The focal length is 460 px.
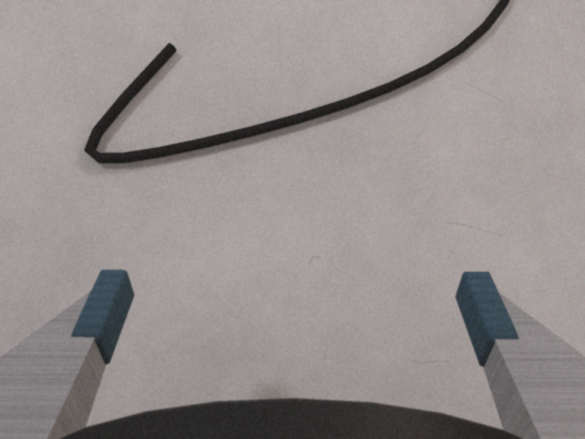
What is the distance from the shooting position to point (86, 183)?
15.8 centimetres

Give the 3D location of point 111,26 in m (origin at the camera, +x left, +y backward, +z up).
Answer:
(0.067, -0.170, 0.071)

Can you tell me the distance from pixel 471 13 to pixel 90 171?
0.529ft

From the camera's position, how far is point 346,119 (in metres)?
0.173

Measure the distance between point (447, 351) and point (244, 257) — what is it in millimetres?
79

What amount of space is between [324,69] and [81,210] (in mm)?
102

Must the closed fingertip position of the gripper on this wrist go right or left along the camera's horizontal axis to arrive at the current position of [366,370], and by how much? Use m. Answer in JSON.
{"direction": "right", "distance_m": 0.025}

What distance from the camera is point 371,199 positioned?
16.8 centimetres

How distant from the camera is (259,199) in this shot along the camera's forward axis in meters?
0.164

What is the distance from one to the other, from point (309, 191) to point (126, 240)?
0.066 meters

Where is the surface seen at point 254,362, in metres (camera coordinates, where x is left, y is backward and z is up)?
(0.013, -0.153, -0.048)

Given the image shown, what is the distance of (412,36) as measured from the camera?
183mm

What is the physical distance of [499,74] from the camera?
0.184 m

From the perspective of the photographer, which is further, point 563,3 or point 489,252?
point 563,3

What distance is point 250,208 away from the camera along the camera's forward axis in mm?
163

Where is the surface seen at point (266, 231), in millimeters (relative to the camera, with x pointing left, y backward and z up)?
(9, -162, -4)

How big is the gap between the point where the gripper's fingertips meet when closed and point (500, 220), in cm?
10.3

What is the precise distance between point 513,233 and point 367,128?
2.66 inches

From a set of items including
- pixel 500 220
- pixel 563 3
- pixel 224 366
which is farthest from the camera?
pixel 563 3

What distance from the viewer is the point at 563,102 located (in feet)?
0.607

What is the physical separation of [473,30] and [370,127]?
6.2cm

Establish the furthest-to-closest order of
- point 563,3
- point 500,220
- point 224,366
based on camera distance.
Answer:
1. point 563,3
2. point 500,220
3. point 224,366

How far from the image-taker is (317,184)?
6.58 inches

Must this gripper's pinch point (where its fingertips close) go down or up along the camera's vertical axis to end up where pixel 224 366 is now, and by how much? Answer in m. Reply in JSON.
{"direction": "down", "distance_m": 0.034}

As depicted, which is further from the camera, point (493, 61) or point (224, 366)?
point (493, 61)

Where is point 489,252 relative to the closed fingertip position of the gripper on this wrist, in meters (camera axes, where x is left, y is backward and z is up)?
(-0.072, -0.063, 0.003)
